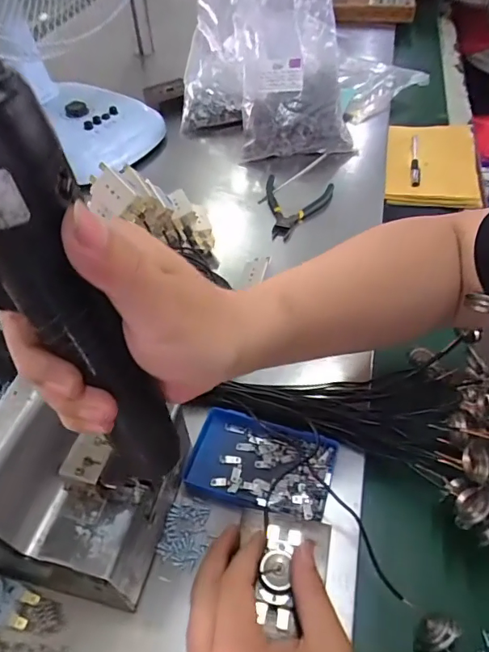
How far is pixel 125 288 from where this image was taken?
0.168 meters

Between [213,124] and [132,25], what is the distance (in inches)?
16.53

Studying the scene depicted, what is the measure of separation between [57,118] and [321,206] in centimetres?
41.2

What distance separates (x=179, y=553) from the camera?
34.6cm

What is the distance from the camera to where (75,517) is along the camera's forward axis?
0.289 m

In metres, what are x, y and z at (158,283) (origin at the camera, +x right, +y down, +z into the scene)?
(-0.034, -0.016, 0.182)

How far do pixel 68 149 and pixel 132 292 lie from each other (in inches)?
23.08

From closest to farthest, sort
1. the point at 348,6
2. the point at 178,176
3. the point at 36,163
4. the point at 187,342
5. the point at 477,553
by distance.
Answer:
the point at 36,163 → the point at 187,342 → the point at 477,553 → the point at 178,176 → the point at 348,6

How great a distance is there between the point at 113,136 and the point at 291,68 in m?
0.276

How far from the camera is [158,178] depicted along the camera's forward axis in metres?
0.832

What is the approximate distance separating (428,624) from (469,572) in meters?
0.061

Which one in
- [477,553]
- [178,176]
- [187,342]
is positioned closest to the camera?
[187,342]

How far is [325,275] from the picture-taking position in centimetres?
31.0

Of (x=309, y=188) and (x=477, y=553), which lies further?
(x=309, y=188)

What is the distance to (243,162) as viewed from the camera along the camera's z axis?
724mm

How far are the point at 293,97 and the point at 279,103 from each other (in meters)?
0.022

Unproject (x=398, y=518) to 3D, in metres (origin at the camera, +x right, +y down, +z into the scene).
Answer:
(0.125, 0.157, 0.381)

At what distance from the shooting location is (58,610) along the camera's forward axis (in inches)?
12.75

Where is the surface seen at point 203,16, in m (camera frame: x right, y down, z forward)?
(-0.073, -0.545, 0.822)

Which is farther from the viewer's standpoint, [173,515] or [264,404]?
[264,404]

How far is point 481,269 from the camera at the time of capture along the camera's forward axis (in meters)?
0.327

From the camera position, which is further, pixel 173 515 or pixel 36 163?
pixel 173 515

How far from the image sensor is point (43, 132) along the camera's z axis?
14.7 cm
